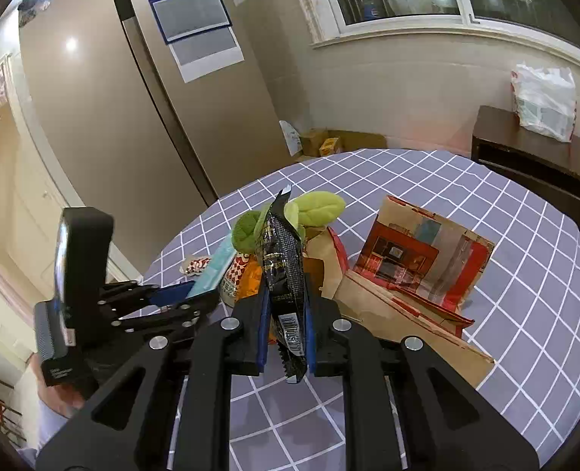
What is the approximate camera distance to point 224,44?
2.248 feet

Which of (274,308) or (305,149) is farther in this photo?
(305,149)

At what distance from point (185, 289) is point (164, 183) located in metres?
0.704

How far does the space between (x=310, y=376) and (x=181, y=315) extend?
4.14 inches

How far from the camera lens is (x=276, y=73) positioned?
1.273m

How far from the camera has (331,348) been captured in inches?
2.83

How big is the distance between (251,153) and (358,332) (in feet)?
3.321

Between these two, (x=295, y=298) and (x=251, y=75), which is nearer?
(x=295, y=298)

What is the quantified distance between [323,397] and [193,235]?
0.281 m

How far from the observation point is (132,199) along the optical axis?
708 mm

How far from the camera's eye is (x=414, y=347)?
64 millimetres

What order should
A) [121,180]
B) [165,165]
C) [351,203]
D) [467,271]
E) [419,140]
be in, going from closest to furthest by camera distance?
1. [467,271]
2. [351,203]
3. [121,180]
4. [165,165]
5. [419,140]

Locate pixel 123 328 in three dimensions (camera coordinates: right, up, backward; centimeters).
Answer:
(-11.6, -6.8, -12.5)

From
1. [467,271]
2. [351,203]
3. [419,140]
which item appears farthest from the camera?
[419,140]

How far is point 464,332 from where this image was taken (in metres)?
0.128

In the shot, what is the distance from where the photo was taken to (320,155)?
1.255m

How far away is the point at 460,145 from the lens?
0.787 metres

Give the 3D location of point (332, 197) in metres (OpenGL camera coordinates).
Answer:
(0.041, 0.036, -0.218)

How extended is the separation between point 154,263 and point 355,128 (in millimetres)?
1227

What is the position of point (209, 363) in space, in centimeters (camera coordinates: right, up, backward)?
(-2.4, -3.9, -5.9)

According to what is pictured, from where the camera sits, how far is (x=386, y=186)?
27.8cm

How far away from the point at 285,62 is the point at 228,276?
1.449 m

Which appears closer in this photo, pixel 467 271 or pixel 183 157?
pixel 467 271
